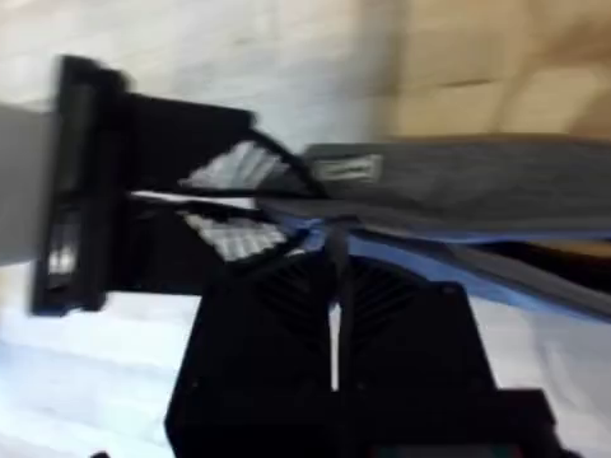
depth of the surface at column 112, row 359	516 millimetres.
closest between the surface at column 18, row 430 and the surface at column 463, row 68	The surface at column 463, row 68.
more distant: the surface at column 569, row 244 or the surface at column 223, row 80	The surface at column 223, row 80.
